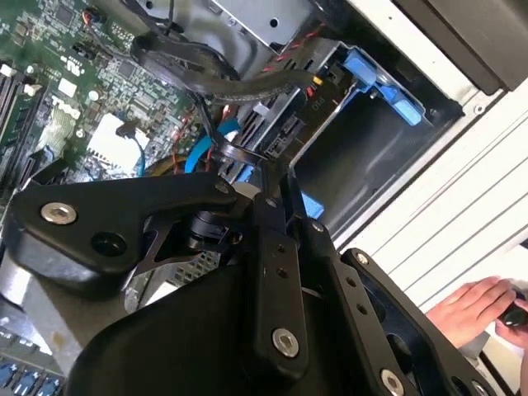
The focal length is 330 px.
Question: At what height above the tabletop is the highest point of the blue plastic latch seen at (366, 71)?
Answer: It reaches 15.4 cm.

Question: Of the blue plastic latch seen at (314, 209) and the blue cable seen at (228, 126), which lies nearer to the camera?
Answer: The blue plastic latch, I think.

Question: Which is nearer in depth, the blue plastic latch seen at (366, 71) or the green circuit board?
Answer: Should be the blue plastic latch.

